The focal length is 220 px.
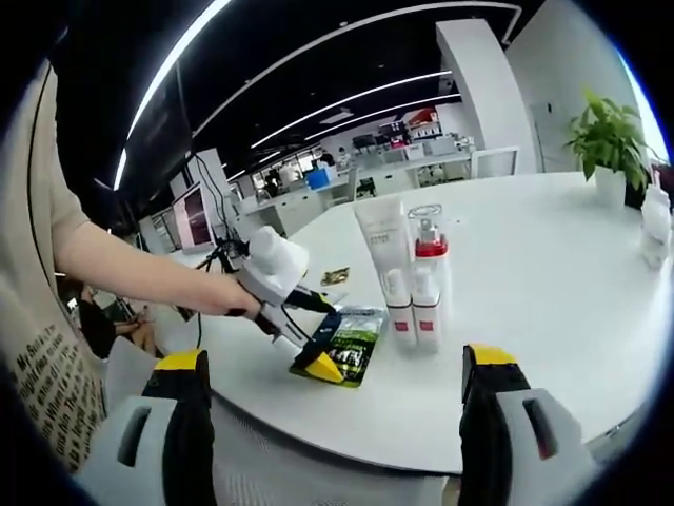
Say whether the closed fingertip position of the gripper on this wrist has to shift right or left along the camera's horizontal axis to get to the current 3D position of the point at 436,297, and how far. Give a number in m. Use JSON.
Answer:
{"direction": "right", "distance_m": 0.095}

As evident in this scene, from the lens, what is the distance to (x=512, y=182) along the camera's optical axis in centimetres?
72.4

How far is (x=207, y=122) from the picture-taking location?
302.6cm

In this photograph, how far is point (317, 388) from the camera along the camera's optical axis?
0.253 meters

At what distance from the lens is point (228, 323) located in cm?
47.8

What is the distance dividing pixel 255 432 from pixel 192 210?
0.761m

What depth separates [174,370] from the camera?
6.7 cm

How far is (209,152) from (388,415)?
17.682ft

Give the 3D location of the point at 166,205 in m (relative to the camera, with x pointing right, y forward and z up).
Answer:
(-4.010, 4.098, 1.146)

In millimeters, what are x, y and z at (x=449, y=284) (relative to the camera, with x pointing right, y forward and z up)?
(136, 237, -37)

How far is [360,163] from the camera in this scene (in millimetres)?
4432

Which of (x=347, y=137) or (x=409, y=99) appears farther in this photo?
(x=347, y=137)

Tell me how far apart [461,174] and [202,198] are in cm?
435.1

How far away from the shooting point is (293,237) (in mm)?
1007

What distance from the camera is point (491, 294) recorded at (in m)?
0.284

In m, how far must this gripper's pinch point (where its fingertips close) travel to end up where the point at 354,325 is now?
0.226

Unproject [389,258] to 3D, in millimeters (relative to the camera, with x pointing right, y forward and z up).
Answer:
(66, 264, -7)

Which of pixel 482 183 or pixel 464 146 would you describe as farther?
pixel 464 146

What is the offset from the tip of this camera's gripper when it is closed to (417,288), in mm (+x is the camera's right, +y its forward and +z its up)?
(74, 87, 19)

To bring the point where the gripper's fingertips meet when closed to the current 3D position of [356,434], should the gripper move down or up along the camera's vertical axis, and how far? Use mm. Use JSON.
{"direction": "down", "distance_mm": 138}

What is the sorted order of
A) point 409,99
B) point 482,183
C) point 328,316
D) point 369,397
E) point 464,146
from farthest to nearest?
point 409,99 > point 464,146 > point 482,183 > point 328,316 > point 369,397

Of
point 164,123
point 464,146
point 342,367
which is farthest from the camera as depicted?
point 464,146

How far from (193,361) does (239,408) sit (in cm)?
26.0

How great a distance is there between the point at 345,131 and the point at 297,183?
223.9cm

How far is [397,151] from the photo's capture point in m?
3.783

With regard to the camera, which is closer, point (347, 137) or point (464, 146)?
point (464, 146)

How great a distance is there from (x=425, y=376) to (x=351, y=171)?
246.2 cm
